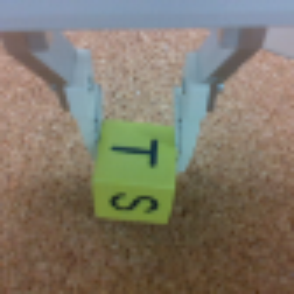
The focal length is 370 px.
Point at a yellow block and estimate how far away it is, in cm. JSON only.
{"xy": [134, 180], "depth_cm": 16.4}
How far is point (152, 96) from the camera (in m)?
0.234
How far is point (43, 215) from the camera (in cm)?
18.3
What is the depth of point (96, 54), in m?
0.254
